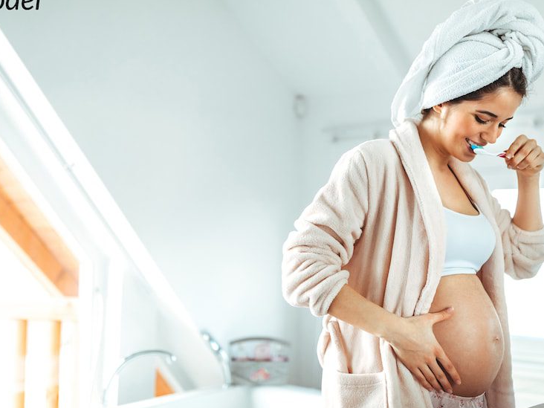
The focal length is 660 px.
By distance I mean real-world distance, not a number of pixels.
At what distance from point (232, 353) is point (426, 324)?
1740 millimetres

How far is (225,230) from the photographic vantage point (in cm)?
278

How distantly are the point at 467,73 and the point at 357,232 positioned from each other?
13.9 inches

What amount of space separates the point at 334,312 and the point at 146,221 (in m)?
1.37

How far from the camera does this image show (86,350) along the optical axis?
97.7 inches

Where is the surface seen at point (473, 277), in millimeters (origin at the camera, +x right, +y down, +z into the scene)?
(406, 148, 1324)

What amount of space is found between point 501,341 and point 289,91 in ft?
6.53

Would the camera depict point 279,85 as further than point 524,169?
Yes

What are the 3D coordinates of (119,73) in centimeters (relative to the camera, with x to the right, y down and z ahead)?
(-53, -45, 230)

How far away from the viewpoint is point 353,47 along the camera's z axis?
2.69 metres

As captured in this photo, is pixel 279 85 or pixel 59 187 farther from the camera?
pixel 279 85

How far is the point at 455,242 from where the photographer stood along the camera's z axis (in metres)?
1.26

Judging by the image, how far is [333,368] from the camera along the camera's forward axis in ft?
4.20

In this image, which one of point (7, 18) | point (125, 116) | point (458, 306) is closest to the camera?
point (458, 306)

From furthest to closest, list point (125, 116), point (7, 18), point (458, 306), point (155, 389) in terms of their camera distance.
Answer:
point (155, 389), point (125, 116), point (7, 18), point (458, 306)

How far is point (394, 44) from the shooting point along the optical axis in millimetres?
2600

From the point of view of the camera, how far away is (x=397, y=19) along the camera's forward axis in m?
2.51

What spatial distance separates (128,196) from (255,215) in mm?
710

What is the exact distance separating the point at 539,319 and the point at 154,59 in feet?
5.70

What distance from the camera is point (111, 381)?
231 cm

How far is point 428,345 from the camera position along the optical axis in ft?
3.84

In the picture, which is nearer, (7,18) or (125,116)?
(7,18)

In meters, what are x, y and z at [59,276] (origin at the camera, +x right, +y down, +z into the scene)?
(-0.76, 0.26, 2.42)
